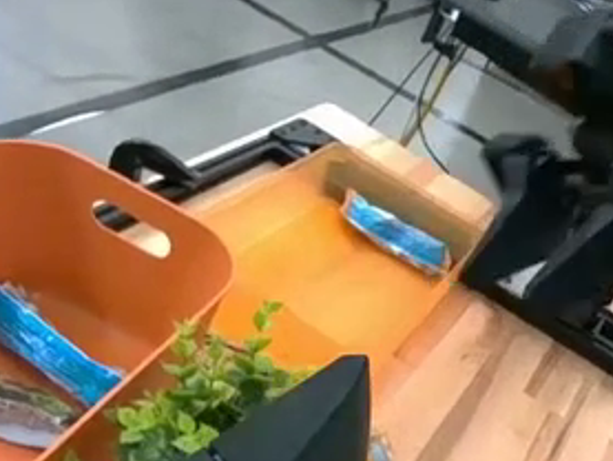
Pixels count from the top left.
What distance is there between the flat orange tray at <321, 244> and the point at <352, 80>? 93.7 inches
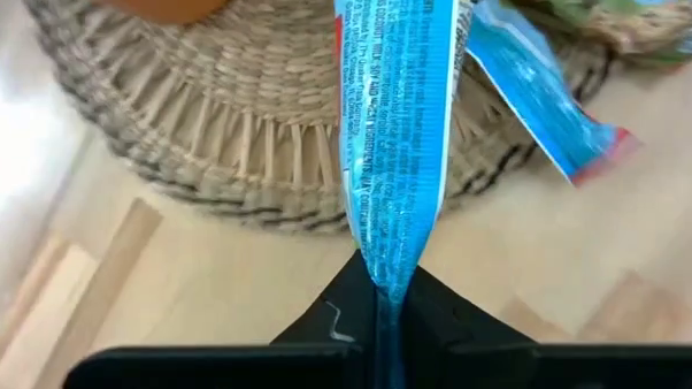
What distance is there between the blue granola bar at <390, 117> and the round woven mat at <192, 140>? 7.0 inches
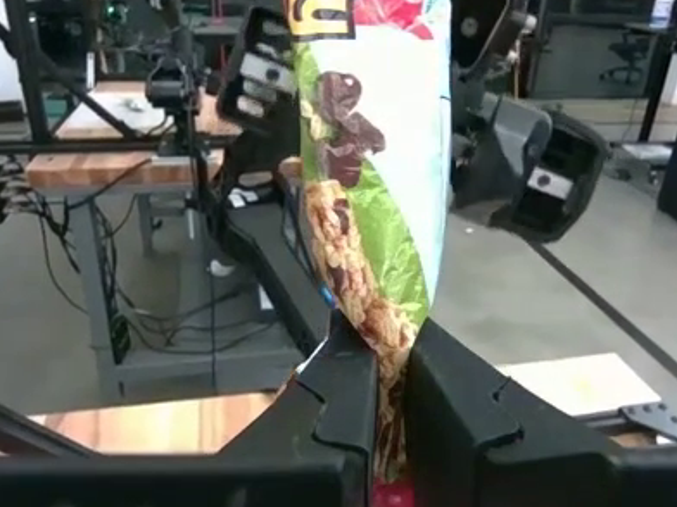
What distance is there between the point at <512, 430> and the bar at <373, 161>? 1.8 inches
